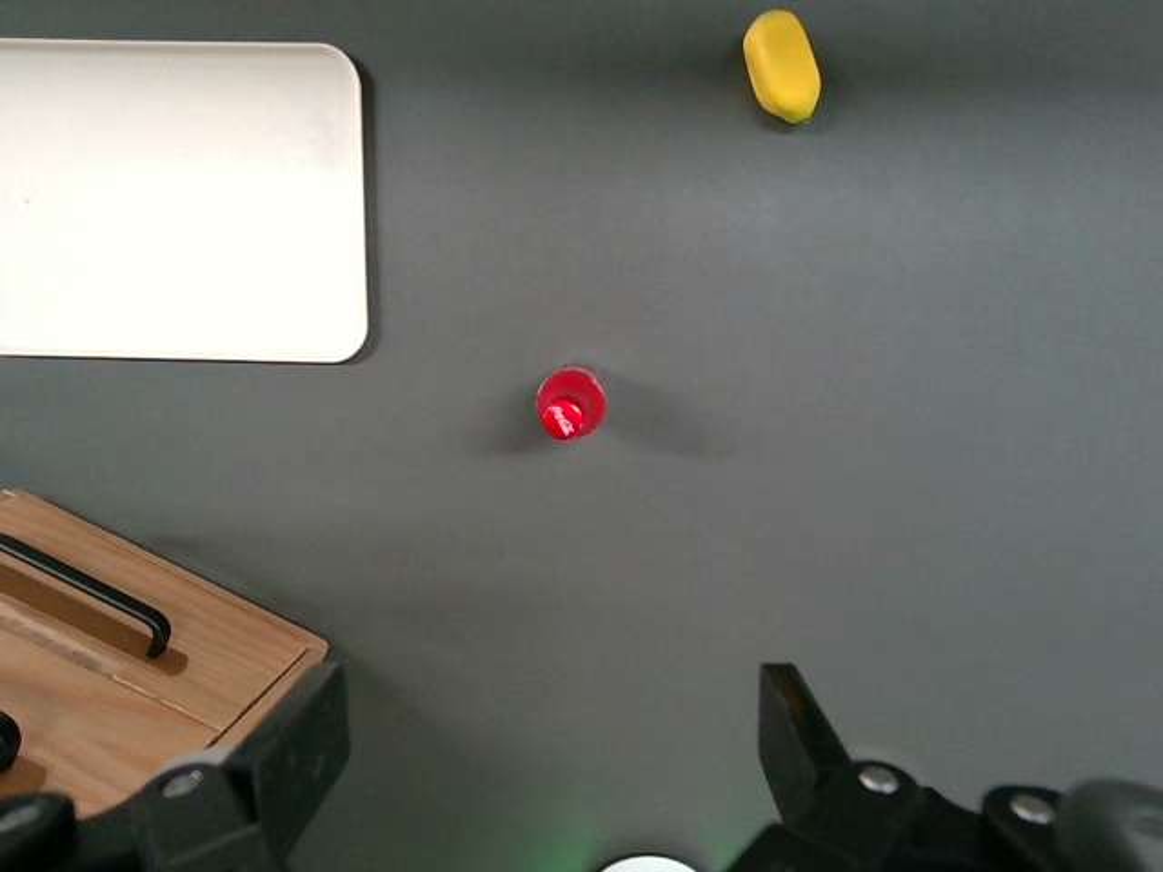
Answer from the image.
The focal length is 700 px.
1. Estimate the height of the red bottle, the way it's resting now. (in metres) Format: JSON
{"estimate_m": 0.193}
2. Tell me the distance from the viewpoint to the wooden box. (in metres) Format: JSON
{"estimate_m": 0.481}
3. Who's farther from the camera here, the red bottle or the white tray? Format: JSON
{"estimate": "white tray"}
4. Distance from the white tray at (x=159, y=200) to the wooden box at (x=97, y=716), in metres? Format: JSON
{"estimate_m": 0.432}
